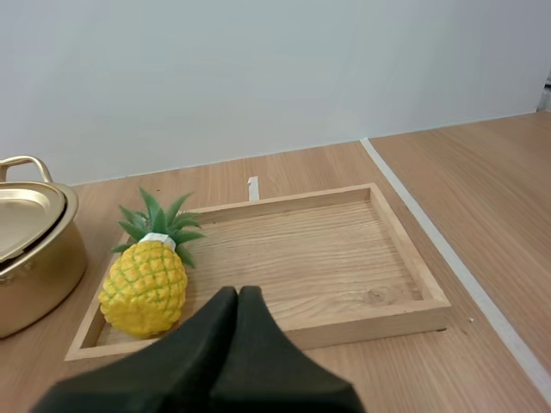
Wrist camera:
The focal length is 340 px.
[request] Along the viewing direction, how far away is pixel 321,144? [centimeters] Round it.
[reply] 48 cm
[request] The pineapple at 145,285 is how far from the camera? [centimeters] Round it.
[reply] 22 cm
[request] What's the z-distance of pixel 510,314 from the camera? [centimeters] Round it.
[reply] 23 cm
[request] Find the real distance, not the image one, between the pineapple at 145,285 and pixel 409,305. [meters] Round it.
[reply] 0.18 m
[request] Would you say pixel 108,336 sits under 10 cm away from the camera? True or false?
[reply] false
